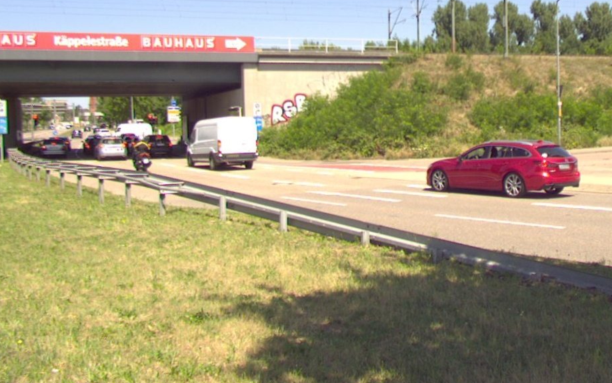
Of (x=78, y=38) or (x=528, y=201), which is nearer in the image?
(x=528, y=201)

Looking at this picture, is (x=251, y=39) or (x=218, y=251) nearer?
(x=218, y=251)

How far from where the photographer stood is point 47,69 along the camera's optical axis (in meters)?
45.6

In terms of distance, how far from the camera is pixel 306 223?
9.56 meters

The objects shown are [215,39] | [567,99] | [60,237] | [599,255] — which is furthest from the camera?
[215,39]

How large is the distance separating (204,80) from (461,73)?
698 inches

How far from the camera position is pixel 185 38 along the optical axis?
44.6 m

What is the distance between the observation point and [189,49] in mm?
44786

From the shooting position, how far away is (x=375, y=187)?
73.6ft

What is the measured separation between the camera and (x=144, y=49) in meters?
44.3

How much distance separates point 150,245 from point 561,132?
32.7 metres

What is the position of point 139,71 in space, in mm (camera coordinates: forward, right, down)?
(46462, -10907, -7851)

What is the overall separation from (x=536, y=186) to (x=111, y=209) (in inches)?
384

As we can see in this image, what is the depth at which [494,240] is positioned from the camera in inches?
379

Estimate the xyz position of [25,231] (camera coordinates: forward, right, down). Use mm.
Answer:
(11711, -4455, 590)

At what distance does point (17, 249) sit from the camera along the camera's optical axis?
31.9 ft

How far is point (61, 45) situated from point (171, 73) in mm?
6846

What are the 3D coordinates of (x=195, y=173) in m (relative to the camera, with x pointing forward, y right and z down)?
(34.08, -5.26, -0.91)

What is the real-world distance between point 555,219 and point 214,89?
42.9m

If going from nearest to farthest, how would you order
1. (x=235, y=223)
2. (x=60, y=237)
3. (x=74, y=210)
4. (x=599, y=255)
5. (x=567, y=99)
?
(x=599, y=255), (x=60, y=237), (x=235, y=223), (x=74, y=210), (x=567, y=99)

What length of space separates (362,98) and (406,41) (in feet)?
58.8

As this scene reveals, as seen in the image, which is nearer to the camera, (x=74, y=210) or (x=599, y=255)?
(x=599, y=255)

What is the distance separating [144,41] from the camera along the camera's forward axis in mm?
44291
